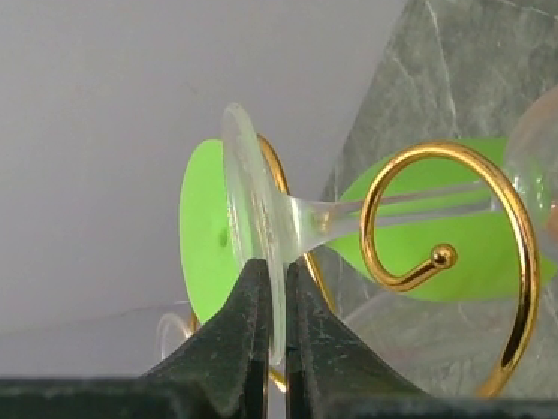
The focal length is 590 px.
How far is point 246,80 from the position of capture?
1.941 ft

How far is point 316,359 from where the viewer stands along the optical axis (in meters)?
0.085

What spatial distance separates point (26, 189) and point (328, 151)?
1.125 ft

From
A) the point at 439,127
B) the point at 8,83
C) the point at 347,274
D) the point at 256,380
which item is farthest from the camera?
the point at 347,274

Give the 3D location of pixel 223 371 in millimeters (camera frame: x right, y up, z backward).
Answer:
(-8, -22, -80)

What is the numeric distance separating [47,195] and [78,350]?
0.203 meters

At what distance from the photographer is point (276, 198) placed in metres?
0.153

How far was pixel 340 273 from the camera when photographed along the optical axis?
2.398 ft

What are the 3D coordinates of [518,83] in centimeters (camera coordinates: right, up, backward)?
(20.5, 10.8, -49.5)

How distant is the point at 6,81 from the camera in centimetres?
48.8

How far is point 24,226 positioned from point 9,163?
0.263 feet

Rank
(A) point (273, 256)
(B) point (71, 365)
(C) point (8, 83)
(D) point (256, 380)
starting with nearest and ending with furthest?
(D) point (256, 380)
(A) point (273, 256)
(C) point (8, 83)
(B) point (71, 365)

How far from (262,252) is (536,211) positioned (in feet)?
0.263

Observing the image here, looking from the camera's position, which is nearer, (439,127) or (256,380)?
(256,380)

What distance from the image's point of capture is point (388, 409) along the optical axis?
0.033 meters

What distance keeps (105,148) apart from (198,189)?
1.201 feet

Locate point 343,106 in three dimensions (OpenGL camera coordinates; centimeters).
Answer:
(7.4, 11.8, -67.4)

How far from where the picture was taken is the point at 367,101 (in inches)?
26.31

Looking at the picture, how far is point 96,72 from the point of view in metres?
0.517

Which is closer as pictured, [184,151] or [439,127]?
[439,127]

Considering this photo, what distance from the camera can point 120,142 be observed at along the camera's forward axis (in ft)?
1.891

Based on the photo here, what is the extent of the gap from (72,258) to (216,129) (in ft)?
0.702

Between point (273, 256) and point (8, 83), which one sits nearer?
point (273, 256)
